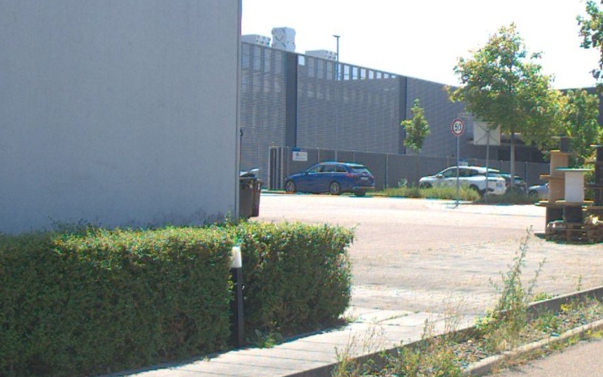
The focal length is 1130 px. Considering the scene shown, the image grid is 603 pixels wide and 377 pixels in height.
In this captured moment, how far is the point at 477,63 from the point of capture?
44216mm

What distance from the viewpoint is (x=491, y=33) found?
147 ft

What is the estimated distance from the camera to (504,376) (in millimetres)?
8761

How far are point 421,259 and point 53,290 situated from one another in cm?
1155

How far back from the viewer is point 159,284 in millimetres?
7817

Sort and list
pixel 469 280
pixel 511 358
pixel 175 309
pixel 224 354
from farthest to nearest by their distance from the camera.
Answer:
1. pixel 469 280
2. pixel 511 358
3. pixel 224 354
4. pixel 175 309

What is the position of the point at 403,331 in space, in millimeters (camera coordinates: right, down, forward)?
(857, 1148, 9473)

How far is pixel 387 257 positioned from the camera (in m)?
18.1

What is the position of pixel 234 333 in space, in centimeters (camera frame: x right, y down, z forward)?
(-49, 103, 849)

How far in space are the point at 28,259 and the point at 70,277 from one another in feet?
1.32

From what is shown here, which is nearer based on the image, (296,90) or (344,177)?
(344,177)

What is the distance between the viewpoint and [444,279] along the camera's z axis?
1445 centimetres

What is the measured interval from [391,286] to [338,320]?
12.0ft

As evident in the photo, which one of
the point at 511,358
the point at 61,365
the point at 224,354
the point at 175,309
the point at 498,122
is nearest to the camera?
the point at 61,365

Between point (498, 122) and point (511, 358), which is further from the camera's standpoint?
point (498, 122)

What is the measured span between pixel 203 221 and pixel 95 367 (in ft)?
9.72

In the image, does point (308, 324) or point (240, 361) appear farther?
point (308, 324)

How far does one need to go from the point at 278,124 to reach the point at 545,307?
6512 centimetres

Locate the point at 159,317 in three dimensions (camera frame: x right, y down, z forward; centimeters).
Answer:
(-95, 84, 775)

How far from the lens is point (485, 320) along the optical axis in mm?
9916

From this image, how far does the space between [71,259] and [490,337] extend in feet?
14.1

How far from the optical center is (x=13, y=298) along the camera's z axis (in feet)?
21.8

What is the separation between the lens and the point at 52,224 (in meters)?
8.63
